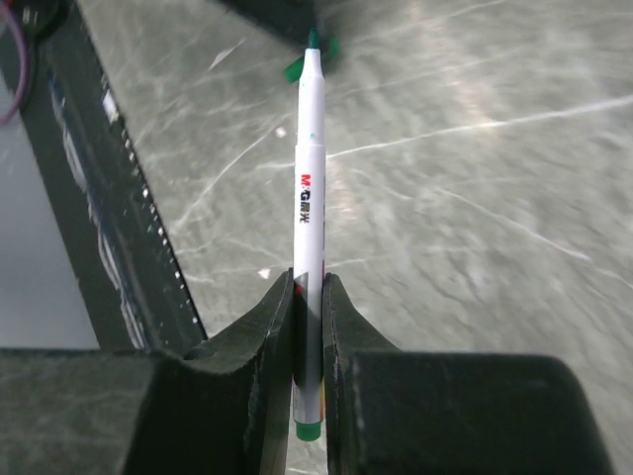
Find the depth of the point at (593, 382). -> Looks like 21.3 centimeters.
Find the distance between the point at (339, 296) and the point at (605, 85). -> 20.4 centimeters
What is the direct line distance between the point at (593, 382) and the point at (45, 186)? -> About 48.8 centimeters, straight-line.
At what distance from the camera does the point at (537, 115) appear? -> Its depth is about 22.5 centimeters.
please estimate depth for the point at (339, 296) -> It's roughly 12.0 centimeters from the lens.
